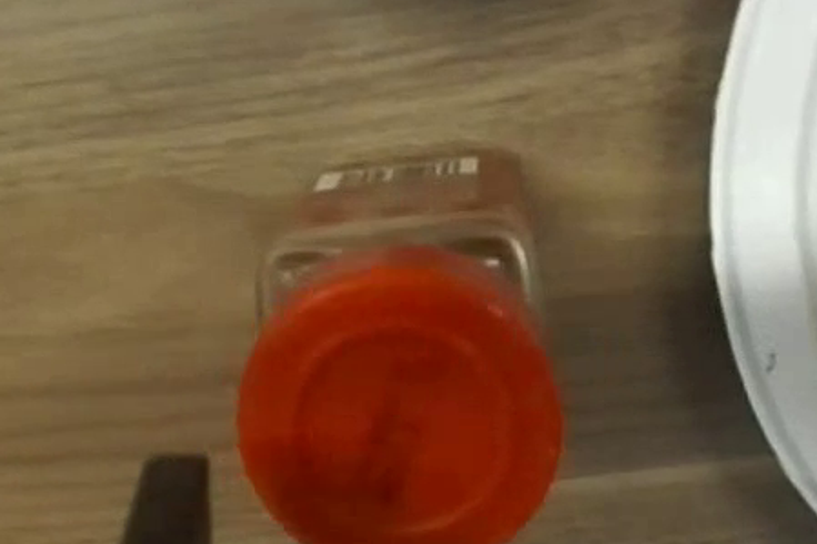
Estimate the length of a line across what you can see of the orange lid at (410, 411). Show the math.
Physical size ≈ 4.2 cm
Endpoints: (241, 445), (553, 383)
Size in pixels = √((553 − 241)² + (445 − 383)²) = 318 px
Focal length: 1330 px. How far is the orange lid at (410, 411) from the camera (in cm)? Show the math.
Depth = focal length × physical size ÷ size in pixels = 1330 × 4.2 ÷ 318 = 17.6 cm
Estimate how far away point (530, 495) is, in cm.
17.6
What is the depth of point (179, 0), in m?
0.269
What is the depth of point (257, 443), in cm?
17.8
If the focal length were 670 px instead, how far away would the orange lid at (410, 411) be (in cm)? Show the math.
Depth = focal length × physical size ÷ size in pixels = 670 × 4.2 ÷ 318 = 8.8 cm
